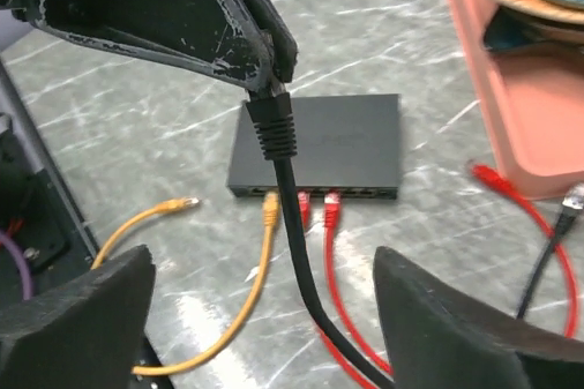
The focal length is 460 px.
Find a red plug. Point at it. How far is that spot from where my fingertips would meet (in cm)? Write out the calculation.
Where the fingertips would meet: at (261, 258), depth ~ 14.9 cm
Red plug: at (331, 199), depth ~ 41.2 cm
Forward = object depth - fingertip depth = 41.2 - 14.9 = 26.3 cm
Right of the fingertips ~ 5.4 cm
Down from the fingertips ~ -2.1 cm
Total distance = sqrt(forward**2 + right**2 + down**2) = sqrt(26.3**2 + 5.4**2 + (-2.1)**2) = 26.9 cm
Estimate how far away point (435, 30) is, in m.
0.484
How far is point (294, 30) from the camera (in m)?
0.529
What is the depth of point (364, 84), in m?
0.475
